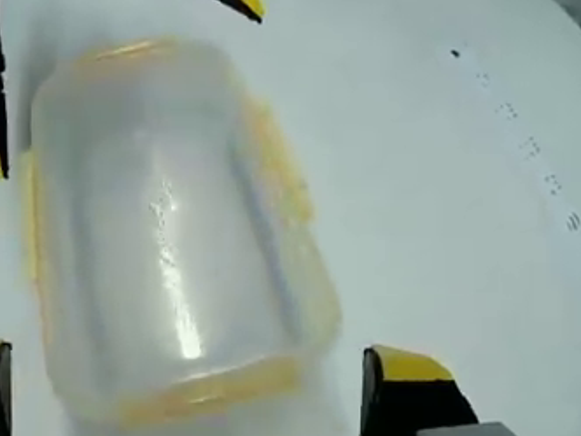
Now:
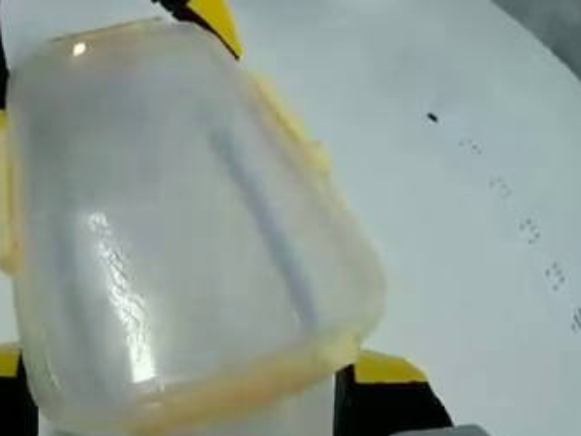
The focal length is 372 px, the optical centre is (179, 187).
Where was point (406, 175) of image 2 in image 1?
[432, 95]
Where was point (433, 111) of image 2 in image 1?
[456, 49]
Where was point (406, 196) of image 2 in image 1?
[432, 109]
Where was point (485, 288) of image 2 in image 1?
[492, 181]
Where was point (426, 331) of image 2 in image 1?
[448, 200]
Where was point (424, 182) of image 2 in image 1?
[445, 101]
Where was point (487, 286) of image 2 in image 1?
[494, 180]
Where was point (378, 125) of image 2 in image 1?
[411, 58]
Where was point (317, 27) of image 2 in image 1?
out of view
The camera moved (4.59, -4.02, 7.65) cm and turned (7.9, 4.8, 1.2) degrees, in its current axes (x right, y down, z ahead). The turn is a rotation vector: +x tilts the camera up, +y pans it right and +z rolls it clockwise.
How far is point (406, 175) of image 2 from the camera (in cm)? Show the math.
In image 1: (432, 95)
Lens distortion: too large to triangulate
Depth ≈ 21.9 cm
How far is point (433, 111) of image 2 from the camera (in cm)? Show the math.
In image 1: (456, 49)
Lens distortion: too large to triangulate
Depth ≈ 26.5 cm
